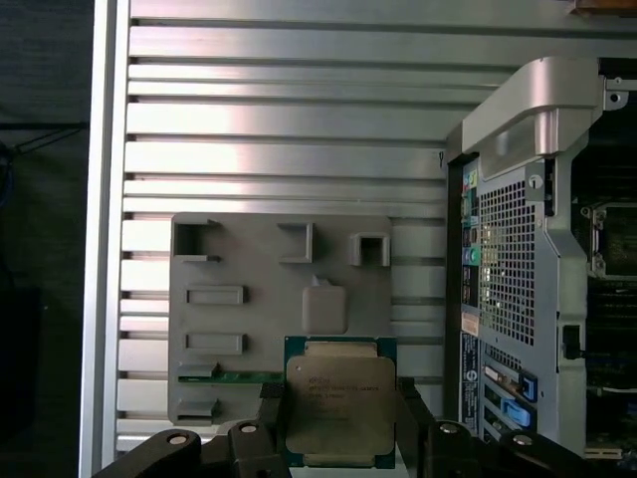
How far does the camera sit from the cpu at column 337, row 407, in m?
Somewhere near 0.152 m.

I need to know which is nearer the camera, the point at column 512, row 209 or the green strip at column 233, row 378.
The point at column 512, row 209 is closest.

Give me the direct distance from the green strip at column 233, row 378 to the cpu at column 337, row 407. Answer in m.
About 0.242 m, straight-line.

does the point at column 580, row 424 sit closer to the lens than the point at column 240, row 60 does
yep

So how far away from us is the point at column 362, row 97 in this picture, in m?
That's 0.404 m.

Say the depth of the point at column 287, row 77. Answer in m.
Close to 0.404 m.

